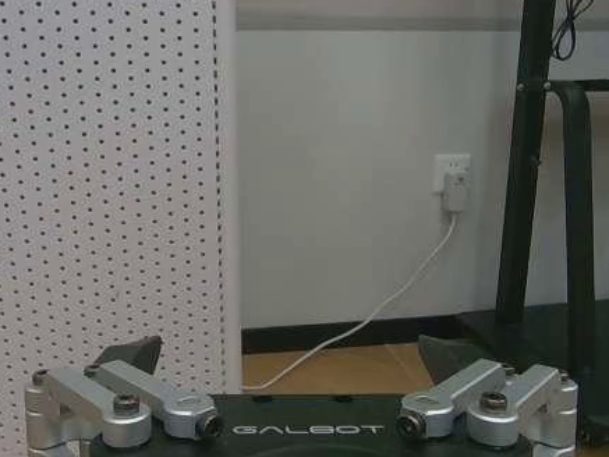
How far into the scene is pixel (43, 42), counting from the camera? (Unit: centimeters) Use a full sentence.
Along the camera's viewing axis, pixel (43, 42) is 52.0 cm out.
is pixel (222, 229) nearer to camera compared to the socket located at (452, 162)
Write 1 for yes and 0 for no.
1
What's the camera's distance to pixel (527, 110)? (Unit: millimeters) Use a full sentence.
Relative to the camera, pixel (527, 110) sits at a depth of 1068 mm.
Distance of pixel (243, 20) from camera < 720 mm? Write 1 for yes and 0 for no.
0
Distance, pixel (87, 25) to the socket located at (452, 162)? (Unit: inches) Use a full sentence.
Between pixel (87, 25) and the socket located at (452, 162), the distance is 34.1 in.
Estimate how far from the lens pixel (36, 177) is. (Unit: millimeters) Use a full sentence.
Seen from the camera, pixel (36, 177) lies at a depth of 548 mm.
